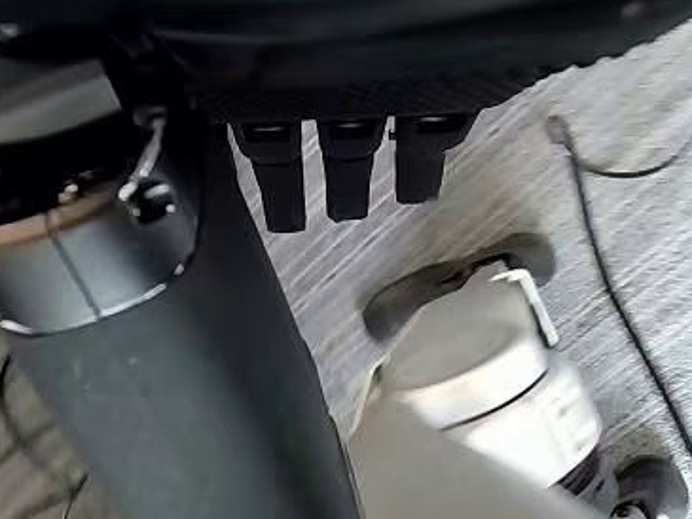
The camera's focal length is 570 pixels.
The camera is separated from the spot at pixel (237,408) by 71 mm.
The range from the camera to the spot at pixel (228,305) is 69 mm.
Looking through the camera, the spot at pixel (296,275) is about 593 mm away.
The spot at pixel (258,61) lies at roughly 62 mm from the camera.
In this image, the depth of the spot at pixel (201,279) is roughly 66 mm.
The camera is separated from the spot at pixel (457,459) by 225 mm.
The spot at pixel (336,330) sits 596 mm from the camera.
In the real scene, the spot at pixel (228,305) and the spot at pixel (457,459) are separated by 181 mm, point to point.
